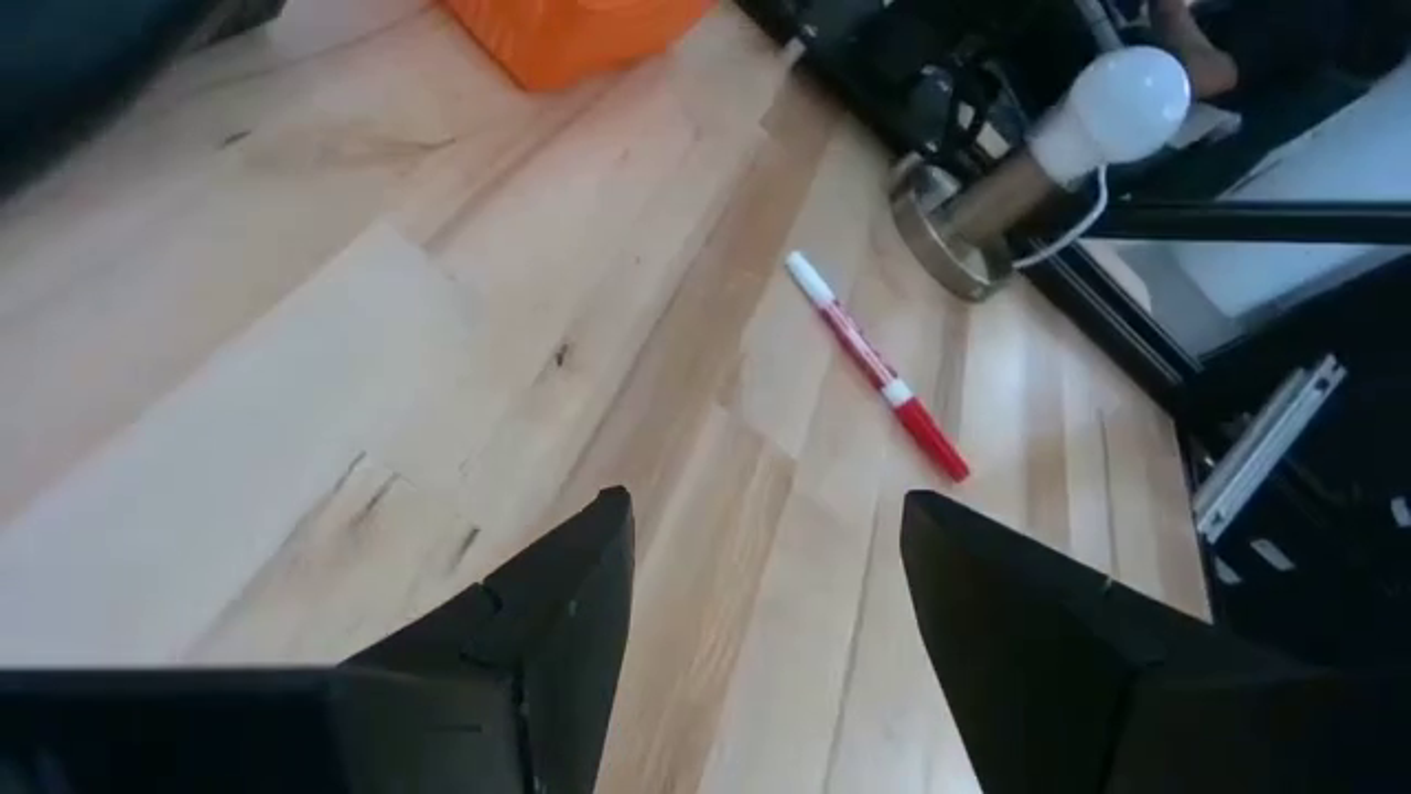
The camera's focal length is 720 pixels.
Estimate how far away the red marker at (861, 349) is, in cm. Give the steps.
Real size ≈ 13.5 cm
Edges: (788, 258), (963, 477)
Size in pixels = sqrt((963 - 788)^2 + (477 - 258)^2) = 280 px
Depth = focal length * real size / size in pixels = 720 * 13.5 / 280 = 34.7 cm
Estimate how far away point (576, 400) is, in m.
0.24
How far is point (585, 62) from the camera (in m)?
0.30
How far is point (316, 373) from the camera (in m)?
0.20
